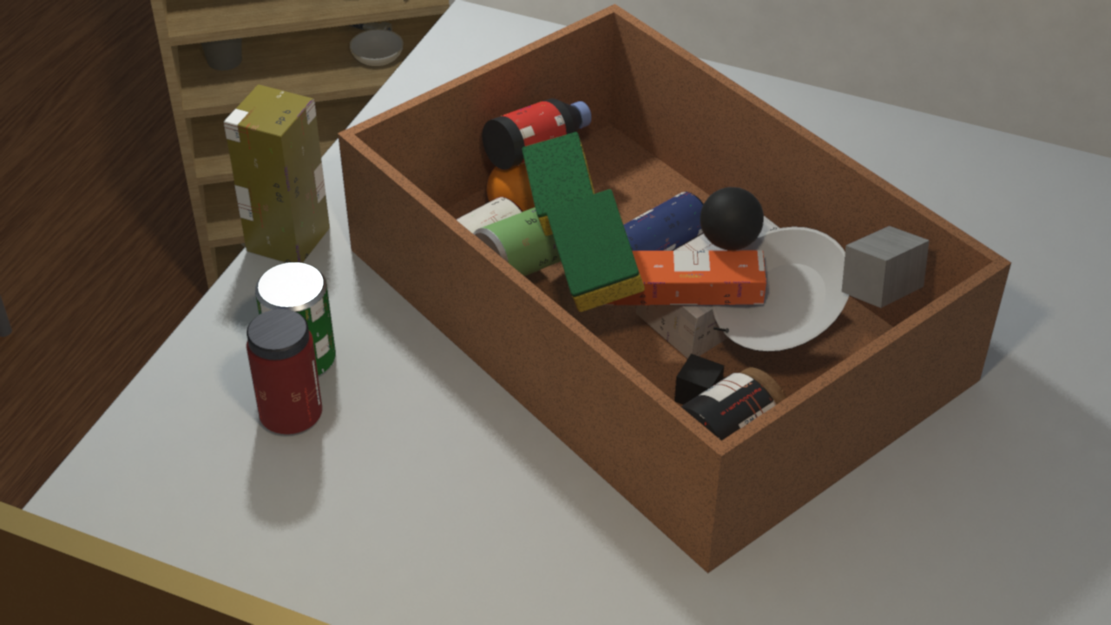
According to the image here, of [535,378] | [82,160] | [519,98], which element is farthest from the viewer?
[82,160]

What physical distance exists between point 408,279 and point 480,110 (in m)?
0.23

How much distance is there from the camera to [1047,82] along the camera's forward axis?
1962mm

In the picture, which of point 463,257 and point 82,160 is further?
point 82,160

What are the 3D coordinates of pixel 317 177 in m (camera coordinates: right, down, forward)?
(-0.270, -0.153, 1.825)

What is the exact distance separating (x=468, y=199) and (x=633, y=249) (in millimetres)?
241

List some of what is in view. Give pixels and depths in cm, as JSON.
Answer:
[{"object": "bottle", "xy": [530, 129], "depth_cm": 181.7}, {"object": "sponge", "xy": [556, 174], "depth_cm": 172.7}]

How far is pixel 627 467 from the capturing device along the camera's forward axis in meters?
1.57

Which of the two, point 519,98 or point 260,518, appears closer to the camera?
point 260,518

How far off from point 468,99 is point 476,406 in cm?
37.3

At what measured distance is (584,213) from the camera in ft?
5.46

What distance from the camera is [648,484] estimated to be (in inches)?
60.95

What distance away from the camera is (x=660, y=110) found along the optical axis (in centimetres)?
193.6

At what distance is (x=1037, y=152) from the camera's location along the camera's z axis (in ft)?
6.57

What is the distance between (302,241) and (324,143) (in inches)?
46.03

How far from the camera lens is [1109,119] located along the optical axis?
196.0 centimetres

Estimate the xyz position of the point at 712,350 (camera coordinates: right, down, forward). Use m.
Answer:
(0.170, 0.041, 1.747)

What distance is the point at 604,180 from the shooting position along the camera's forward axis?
77.01 inches
